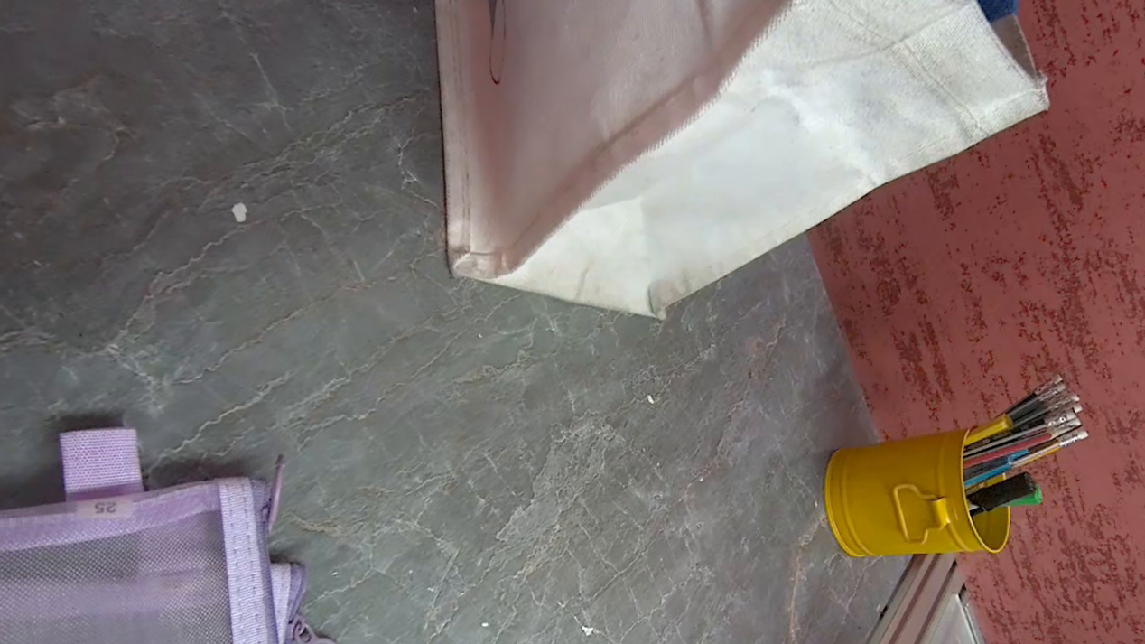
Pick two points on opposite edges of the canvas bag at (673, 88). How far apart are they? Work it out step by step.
Real size ≈ 28.0 cm
Endpoints: (442, 100), (1035, 71)
Size in the image = √((1035 - 442)² + (100 - 71)²) = 594 px
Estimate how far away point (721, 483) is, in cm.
43.4
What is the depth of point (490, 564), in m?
0.303
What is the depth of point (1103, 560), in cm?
58.4
